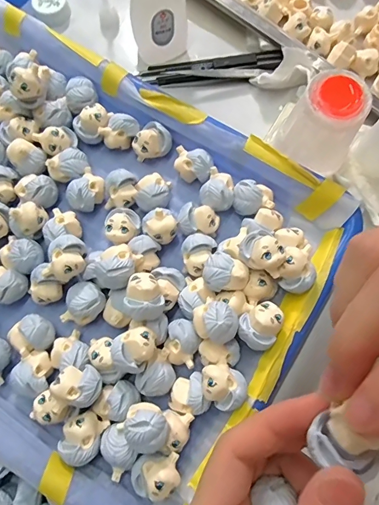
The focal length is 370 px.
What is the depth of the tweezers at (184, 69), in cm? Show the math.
Opposite edges: (142, 78), (282, 60)
Physical size parallel to the image plane ≈ 11.5 cm
Size in pixels = √((282 - 142)² + (78 - 60)²) = 141 px
Distance = focal length × physical size / size in pixels = 370 × 11.5 / 141 = 30.2 cm
